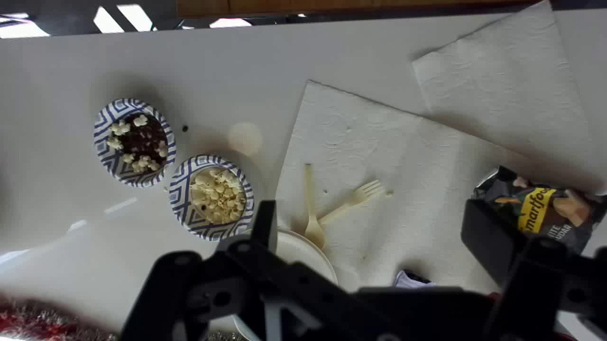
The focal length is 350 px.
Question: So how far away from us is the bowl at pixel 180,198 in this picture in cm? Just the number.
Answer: 60.0

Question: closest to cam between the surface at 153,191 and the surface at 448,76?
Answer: surface at 448,76

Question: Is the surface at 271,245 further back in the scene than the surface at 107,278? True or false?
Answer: false

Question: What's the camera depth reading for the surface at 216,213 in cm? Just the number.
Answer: 61.0

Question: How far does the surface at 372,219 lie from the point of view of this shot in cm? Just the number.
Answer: 55.8

